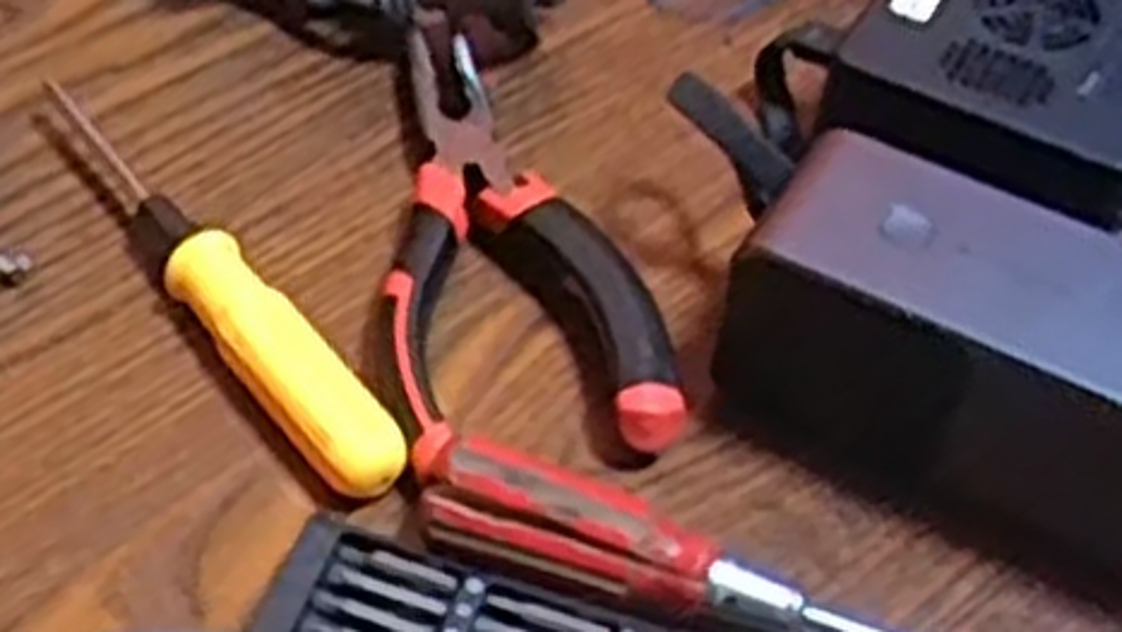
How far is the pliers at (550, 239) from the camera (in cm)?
43.5
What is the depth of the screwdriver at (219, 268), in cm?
42.6
